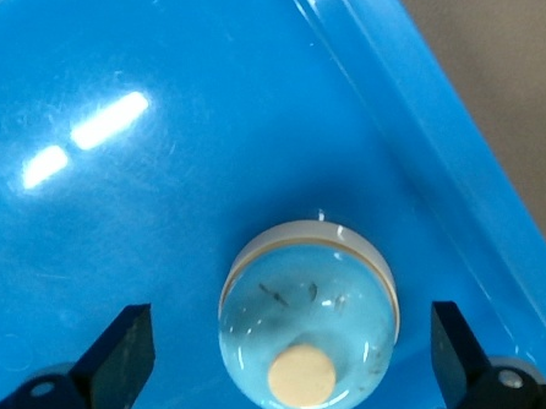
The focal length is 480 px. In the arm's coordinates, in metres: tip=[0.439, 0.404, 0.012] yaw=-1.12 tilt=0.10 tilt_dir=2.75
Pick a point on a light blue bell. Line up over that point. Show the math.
Light blue bell: pixel (309, 322)
Where the gripper would land: (290, 311)
Offset right in the image ≈ 0.008 m
Offset up in the image ≈ 0.008 m (as if seen from straight overhead; perspective puts the point's pixel below the landing spot)
Image right, in the arm's axes = (cos(yaw), sin(yaw)) = (cos(-1.12), sin(-1.12)) = (0.436, -0.900)
Image up, in the arm's axes = (-sin(yaw), cos(yaw)) = (0.900, 0.436)
Move = offset right × image right + offset up × image up = 0.008 × (0.436, -0.900) + 0.008 × (0.900, 0.436) = (0.011, -0.004) m
Target = tip + move = (0.439, 0.404) + (0.011, -0.004) = (0.450, 0.400) m
Length of the move = √(0.011² + (-0.004)²) = 0.012 m
Lined up before moving (within 0.02 m)? 0.012 < 0.02, so yes
